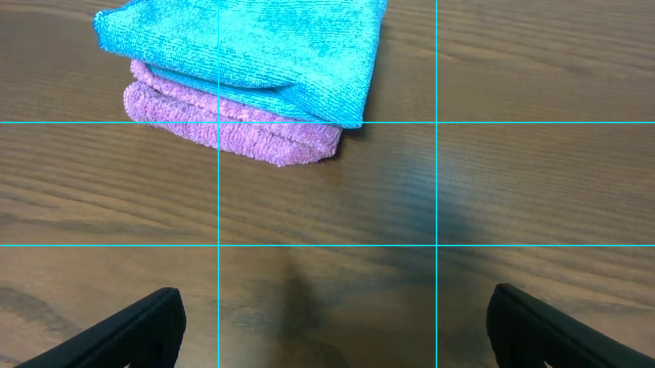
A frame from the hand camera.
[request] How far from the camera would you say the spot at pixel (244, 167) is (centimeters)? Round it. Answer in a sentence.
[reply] I'd estimate 22 centimetres.
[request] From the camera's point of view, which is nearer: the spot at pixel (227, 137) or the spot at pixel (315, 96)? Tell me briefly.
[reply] the spot at pixel (315, 96)
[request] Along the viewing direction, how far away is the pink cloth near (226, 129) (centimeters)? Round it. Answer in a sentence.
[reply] It's 21 centimetres away.
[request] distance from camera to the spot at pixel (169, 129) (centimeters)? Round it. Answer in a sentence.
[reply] The depth is 22 centimetres.
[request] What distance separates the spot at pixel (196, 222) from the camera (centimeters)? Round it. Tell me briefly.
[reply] About 20 centimetres from the camera.
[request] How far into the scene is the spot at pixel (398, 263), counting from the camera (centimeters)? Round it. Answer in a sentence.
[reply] The spot at pixel (398, 263) sits about 19 centimetres away.
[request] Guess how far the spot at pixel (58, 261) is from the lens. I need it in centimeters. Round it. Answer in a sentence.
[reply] It's roughly 19 centimetres from the lens.
